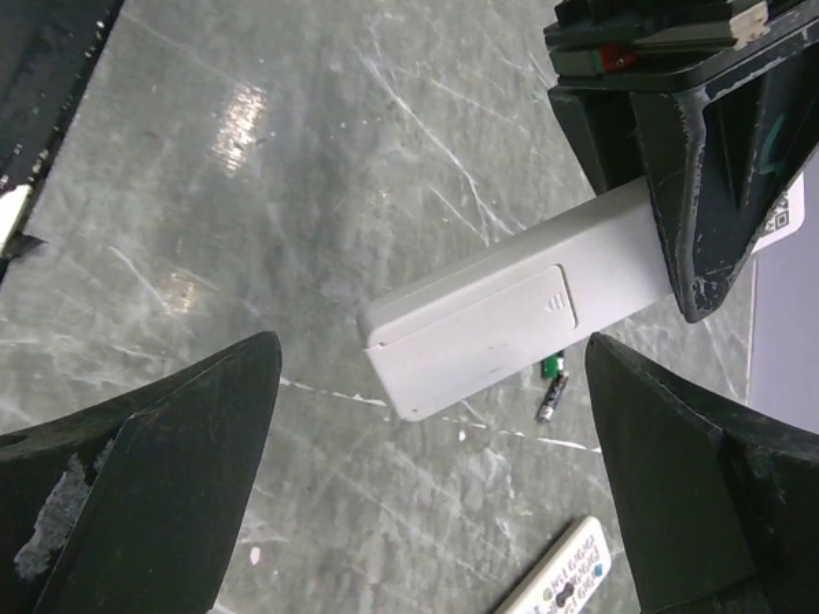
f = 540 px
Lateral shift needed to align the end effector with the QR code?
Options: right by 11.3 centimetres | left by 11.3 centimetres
right by 11.3 centimetres
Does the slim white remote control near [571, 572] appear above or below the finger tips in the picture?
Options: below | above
below
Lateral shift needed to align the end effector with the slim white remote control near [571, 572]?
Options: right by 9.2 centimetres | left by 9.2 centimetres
right by 9.2 centimetres
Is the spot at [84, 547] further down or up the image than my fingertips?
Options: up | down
down
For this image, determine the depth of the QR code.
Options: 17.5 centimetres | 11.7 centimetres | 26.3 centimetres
17.5 centimetres
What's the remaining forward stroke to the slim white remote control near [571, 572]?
0.5 centimetres.
